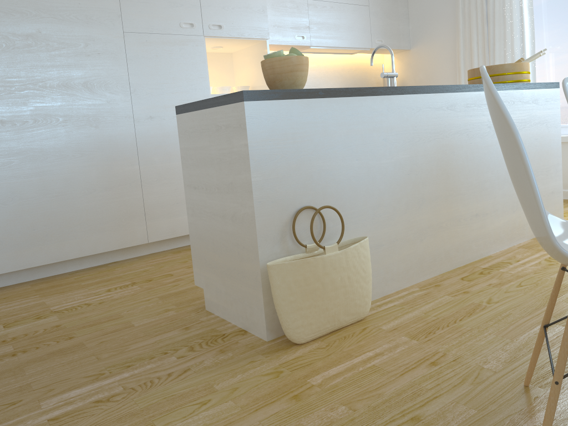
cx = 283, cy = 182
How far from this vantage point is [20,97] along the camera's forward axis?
295 cm

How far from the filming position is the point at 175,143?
3.55 meters

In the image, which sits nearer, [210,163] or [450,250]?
[210,163]

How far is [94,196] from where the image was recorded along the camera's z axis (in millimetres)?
3221

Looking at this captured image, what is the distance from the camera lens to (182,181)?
359 centimetres

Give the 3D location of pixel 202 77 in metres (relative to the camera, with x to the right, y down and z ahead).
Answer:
(-0.61, -0.78, 3.66)

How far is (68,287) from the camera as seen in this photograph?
2.87m

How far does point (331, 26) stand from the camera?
4648 millimetres

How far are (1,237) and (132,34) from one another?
1540mm

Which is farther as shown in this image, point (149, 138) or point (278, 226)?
point (149, 138)

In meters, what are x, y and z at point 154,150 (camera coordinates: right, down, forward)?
(-0.91, -0.23, 3.45)

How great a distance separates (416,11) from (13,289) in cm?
450

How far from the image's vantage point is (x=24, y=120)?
297 cm

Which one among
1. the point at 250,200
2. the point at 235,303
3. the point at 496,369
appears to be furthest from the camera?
the point at 235,303

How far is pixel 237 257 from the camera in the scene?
1978mm

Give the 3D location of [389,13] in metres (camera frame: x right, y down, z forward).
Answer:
(1.09, -1.75, 5.11)

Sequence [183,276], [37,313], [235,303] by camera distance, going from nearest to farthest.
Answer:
[235,303] → [37,313] → [183,276]

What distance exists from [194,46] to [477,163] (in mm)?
2148

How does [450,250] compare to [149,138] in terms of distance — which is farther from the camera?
[149,138]

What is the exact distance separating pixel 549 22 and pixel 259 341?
3.89 m

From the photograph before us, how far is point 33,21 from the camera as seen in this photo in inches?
117

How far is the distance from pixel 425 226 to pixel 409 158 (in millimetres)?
353

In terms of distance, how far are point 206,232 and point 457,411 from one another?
4.06 feet
